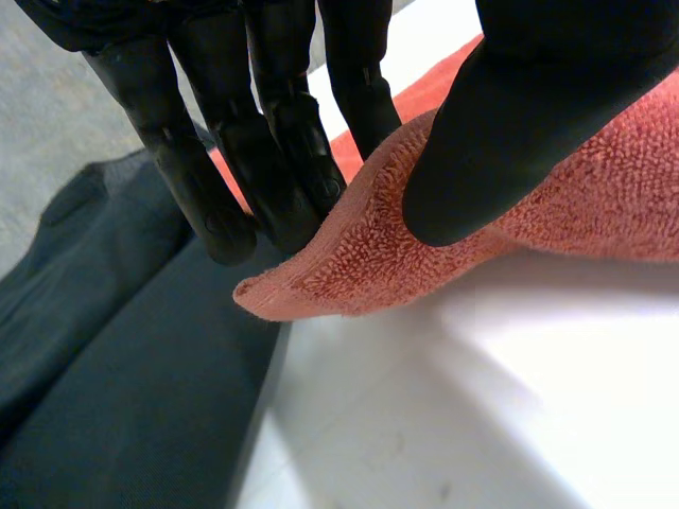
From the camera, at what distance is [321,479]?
0.540 ft

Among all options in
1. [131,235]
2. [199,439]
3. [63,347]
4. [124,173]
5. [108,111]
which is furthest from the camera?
[108,111]

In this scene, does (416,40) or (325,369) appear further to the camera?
(416,40)

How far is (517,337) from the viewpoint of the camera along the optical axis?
0.169 metres

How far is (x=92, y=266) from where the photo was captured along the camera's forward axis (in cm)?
24.0

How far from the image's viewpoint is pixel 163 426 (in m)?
0.178

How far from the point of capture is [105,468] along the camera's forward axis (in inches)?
6.58

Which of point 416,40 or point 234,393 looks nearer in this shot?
point 234,393

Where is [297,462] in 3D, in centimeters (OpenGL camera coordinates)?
(-1.8, -8.6, -17.4)

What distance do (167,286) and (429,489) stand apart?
6.41 inches

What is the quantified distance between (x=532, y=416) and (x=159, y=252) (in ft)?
0.747

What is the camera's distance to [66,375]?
200 millimetres

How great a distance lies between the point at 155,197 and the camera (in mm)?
285

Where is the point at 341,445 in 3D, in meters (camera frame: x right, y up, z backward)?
(0.000, -0.077, -0.171)

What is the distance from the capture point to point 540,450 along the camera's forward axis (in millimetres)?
139

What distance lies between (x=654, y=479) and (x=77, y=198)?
449 millimetres

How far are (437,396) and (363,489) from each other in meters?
0.045

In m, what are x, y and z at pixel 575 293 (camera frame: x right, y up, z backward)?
(0.097, -0.014, -0.171)

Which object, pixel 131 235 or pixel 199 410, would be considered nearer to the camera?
pixel 199 410

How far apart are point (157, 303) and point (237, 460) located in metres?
0.090

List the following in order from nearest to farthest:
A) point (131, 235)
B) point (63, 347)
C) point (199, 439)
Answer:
point (199, 439)
point (63, 347)
point (131, 235)

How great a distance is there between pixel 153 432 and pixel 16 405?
75mm

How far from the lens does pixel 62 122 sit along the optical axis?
538 millimetres
